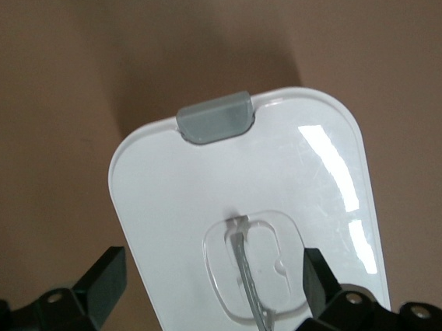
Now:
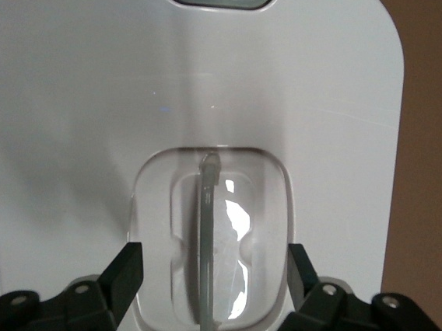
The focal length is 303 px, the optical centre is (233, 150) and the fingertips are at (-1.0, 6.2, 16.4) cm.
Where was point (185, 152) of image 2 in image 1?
[227, 221]
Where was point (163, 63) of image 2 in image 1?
[199, 180]
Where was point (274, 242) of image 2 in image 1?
[297, 258]
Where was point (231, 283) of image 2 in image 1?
[275, 286]
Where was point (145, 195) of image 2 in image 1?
[212, 247]
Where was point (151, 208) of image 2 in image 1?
[217, 254]
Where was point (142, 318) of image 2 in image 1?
[229, 311]
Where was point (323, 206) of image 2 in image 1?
[323, 233]
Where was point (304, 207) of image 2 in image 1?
[310, 235]
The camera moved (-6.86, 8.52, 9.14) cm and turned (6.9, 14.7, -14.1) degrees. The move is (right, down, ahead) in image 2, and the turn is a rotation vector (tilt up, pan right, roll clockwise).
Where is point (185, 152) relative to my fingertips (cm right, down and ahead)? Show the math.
In image 1: (227, 221)
Lens distortion: small
With the camera's turn undone = (227, 221) rotated by (-6.9, -14.7, 14.1) degrees = (122, 251)
Shift in y = 251 - 152 = 99 px
Pixels from centre = 251 - 150 = 101 px
Depth = (focal length * move down - pixels from centre * move ahead) / shift = (303 * 8.52 - 101 * 9.14) / 99 = (2581.56 - 923.14) / 99 = 1658.42 / 99 = 16.8 cm
Right of the camera = (x - centre x) * depth / focal length = (185 - 233) * 16.8 / 303 = -2.7 cm
Down from the camera = (y - centre y) * depth / focal length = (152 - 150) * 16.8 / 303 = 0.1 cm
Offset = (right, down, depth) - fingertips = (-2.7, 0.1, 16.8) - (-1.0, 6.2, 16.4) = (-1.7, -6.1, 0.4) cm
Between the fingers? no
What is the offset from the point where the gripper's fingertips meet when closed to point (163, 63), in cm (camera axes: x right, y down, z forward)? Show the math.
In image 1: (199, 180)
Lens distortion: small
With the camera's turn undone = (199, 180) rotated by (-6.9, -14.7, 14.1) degrees = (104, 200)
Shift in y = 200 - 63 = 137 px
Pixels from centre = 200 - 150 = 50 px
Depth = (focal length * move down - pixels from centre * move ahead) / shift = (303 * 8.52 - 50 * 9.14) / 137 = (2581.56 - 457) / 137 = 2124.56 / 137 = 15.5 cm
Right of the camera = (x - centre x) * depth / focal length = (163 - 233) * 15.5 / 303 = -3.6 cm
Down from the camera = (y - centre y) * depth / focal length = (63 - 150) * 15.5 / 303 = -4.5 cm
Offset = (right, down, depth) - fingertips = (-3.6, -4.5, 15.5) - (-1.0, 6.2, 16.4) = (-2.6, -10.7, -0.9) cm
Between the fingers? no
